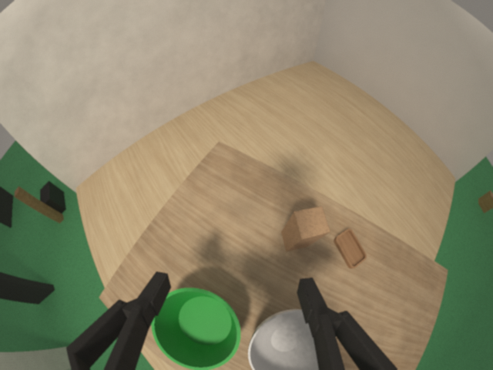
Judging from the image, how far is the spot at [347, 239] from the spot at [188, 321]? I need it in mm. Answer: 310 millimetres
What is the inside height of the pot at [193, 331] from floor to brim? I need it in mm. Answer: 68 millimetres
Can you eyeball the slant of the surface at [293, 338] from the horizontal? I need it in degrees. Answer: 0°
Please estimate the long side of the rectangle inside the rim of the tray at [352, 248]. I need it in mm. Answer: 62 millimetres
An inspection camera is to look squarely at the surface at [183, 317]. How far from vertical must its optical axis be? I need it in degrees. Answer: 1°
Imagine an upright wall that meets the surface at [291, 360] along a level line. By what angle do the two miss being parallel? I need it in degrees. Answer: 48°
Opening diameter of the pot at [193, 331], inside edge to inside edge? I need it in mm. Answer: 110 millimetres
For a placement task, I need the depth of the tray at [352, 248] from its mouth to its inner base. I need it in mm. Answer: 8 millimetres
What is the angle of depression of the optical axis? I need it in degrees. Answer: 62°
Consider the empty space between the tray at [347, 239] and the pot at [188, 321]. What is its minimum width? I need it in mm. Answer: 206 millimetres
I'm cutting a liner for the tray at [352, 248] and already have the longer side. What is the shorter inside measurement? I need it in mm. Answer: 35 millimetres
